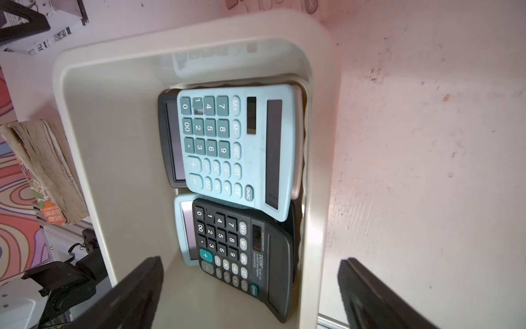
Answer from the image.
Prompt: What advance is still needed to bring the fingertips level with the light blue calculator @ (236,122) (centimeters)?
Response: 12.2 centimetres.

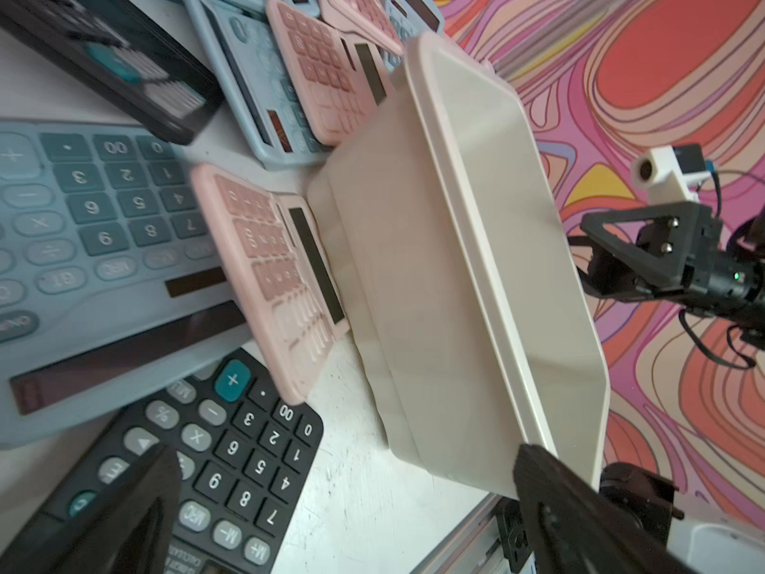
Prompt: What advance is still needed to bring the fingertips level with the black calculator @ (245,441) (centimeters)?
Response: 7.2 centimetres.

